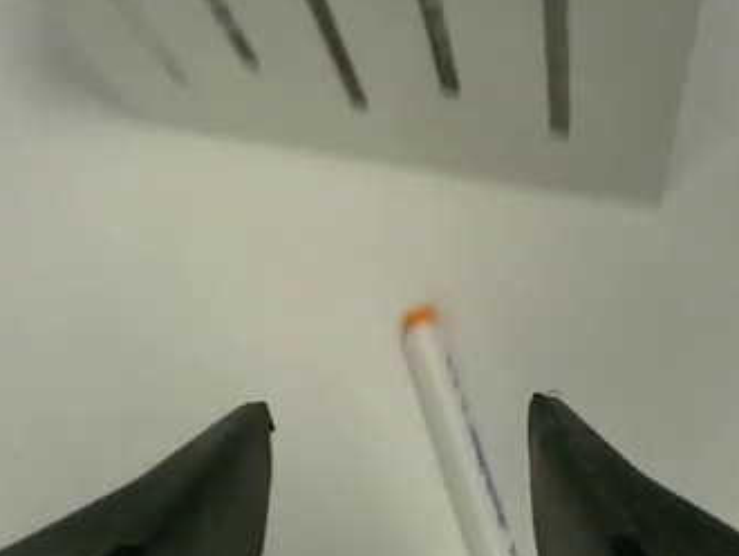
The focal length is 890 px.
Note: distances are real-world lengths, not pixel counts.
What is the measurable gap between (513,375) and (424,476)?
0.134ft

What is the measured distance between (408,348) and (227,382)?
0.060 m

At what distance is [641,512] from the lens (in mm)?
92

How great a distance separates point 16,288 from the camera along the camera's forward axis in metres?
0.322

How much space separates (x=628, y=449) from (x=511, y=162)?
9.5 cm

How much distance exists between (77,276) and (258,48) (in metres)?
0.110

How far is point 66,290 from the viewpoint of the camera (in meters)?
0.317

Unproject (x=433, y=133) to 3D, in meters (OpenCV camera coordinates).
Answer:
(0.020, -0.045, 0.278)

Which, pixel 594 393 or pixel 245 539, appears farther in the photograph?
pixel 594 393

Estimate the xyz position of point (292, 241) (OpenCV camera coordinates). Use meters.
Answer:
(-0.026, -0.012, 0.304)

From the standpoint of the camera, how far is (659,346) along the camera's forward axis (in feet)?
0.861

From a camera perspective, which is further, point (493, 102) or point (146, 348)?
point (146, 348)

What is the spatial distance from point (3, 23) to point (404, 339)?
0.224m

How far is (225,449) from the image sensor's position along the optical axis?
119 mm

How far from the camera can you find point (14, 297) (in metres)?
0.321

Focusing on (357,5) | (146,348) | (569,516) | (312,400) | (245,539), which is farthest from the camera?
(146,348)

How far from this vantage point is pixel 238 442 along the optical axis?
0.124m

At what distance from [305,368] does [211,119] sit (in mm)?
95

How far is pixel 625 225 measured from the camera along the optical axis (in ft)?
0.917

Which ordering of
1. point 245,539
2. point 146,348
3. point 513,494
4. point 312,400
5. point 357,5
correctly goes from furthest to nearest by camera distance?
point 146,348
point 312,400
point 513,494
point 357,5
point 245,539

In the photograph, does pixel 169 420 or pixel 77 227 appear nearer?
pixel 169 420

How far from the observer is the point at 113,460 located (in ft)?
0.943

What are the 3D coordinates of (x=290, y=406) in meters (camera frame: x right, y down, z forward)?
(-0.025, 0.041, 0.281)
